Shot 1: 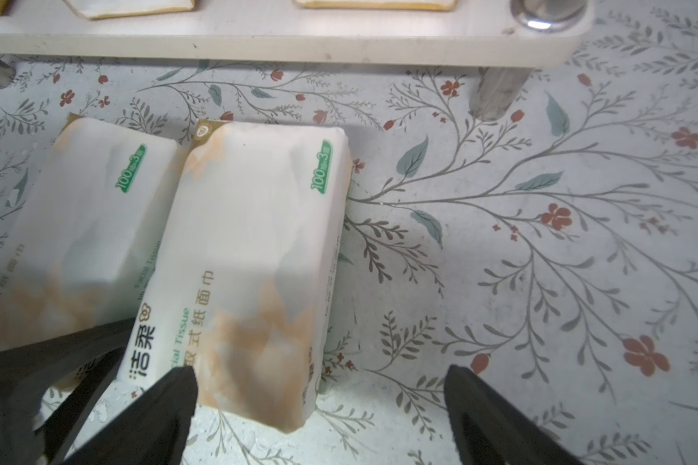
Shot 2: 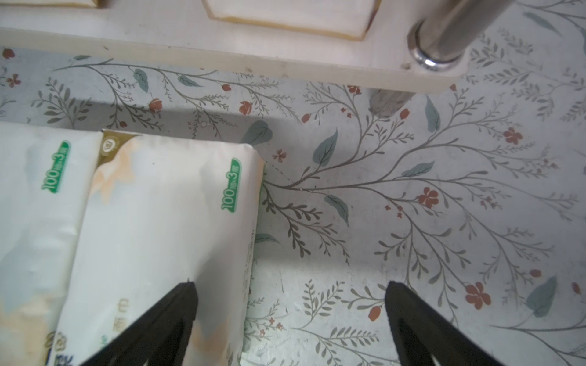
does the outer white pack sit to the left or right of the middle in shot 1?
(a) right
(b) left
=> (b) left
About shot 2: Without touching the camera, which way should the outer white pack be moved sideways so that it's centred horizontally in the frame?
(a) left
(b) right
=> (b) right
